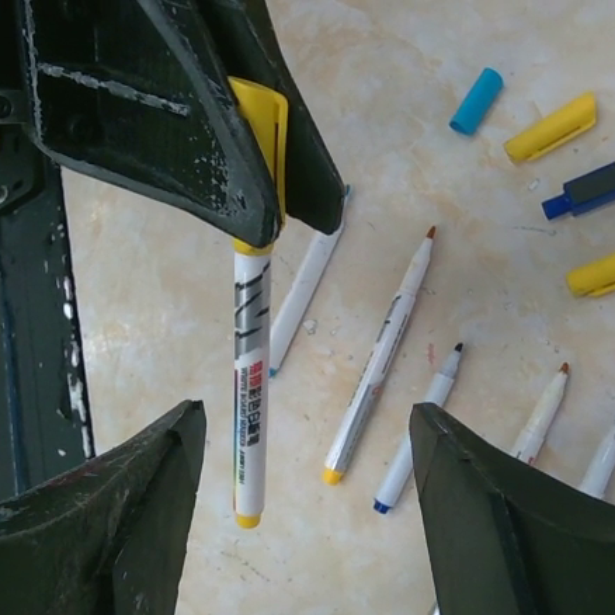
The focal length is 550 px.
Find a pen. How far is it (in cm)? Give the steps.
Position in the image: (339, 459)
Edge pixels: (328, 484), (434, 231)
Size in pixels = sqrt((434 - 328)^2 + (484 - 231)^2) = 274 px
Actual size: about 13.4 cm
Depth = focal length * actual size / size in pixels = 550 * 13.4 / 274 = 26.9 cm
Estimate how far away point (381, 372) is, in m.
0.27
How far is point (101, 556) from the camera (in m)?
0.08
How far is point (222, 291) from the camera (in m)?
0.32
